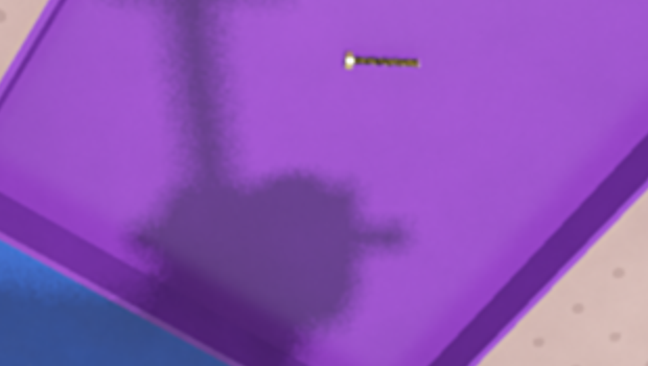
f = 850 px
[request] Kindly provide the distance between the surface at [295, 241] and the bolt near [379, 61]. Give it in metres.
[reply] Approximately 0.10 m.
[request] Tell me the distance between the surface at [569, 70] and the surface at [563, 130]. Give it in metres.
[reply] It comes to 0.03 m.
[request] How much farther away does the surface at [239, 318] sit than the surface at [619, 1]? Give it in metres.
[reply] Around 0.07 m deeper.
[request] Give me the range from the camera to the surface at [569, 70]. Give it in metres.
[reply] About 0.35 m from the camera.
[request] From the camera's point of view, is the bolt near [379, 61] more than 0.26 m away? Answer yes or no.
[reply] yes
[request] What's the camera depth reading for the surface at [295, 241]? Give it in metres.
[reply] 0.39 m or so.
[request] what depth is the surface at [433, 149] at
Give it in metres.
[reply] Its depth is about 0.36 m.
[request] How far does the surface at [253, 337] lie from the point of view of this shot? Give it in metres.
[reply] 0.41 m.
